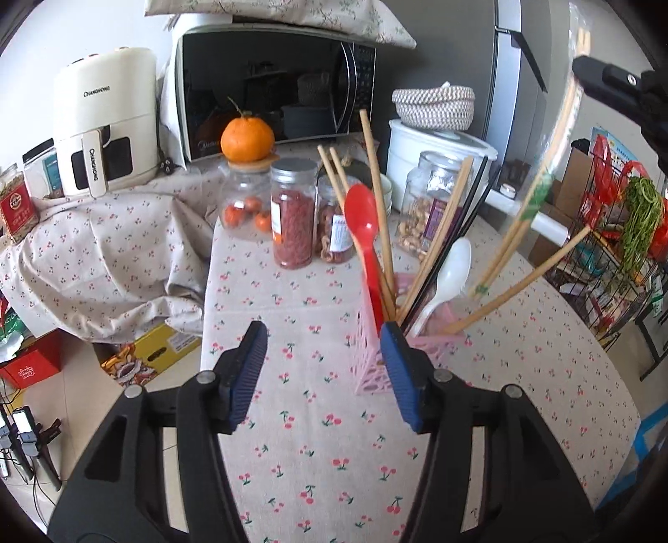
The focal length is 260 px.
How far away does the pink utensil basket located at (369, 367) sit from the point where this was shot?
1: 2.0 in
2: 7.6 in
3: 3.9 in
2

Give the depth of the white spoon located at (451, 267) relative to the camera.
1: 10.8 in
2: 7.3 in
2

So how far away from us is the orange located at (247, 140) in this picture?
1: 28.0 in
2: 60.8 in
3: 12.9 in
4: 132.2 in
3

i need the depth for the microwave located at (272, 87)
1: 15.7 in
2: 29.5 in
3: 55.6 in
1

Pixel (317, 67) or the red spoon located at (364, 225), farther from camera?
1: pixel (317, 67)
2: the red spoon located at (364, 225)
1

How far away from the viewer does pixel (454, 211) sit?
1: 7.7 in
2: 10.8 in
1

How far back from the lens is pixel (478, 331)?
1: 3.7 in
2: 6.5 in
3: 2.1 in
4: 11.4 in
4

